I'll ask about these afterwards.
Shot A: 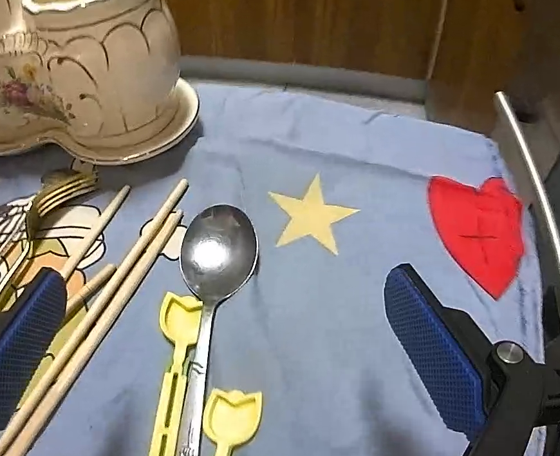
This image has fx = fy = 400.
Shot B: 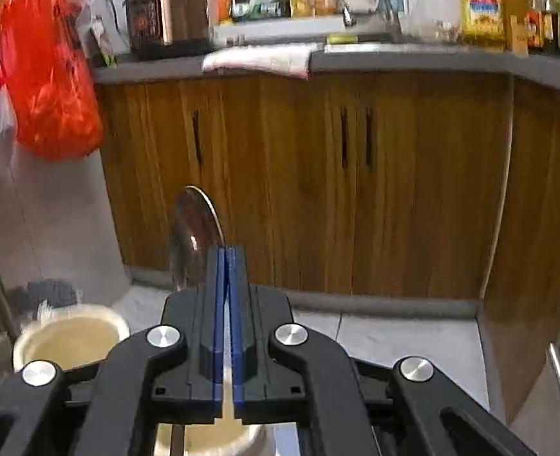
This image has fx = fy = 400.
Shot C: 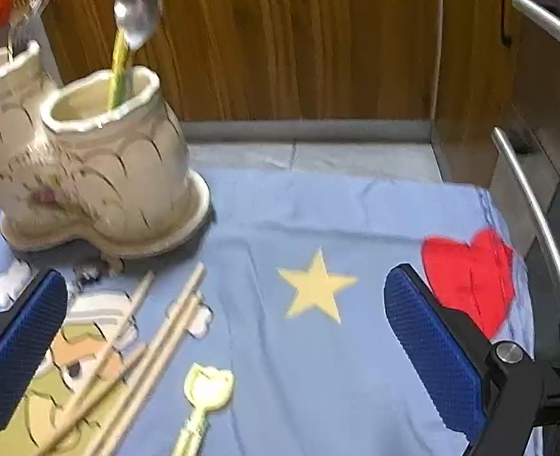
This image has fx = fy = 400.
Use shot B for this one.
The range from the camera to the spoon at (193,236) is 13.4 centimetres.
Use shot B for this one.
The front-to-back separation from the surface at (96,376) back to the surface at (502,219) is 85.7 centimetres.
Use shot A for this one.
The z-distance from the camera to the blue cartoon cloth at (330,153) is 24.9 centimetres.
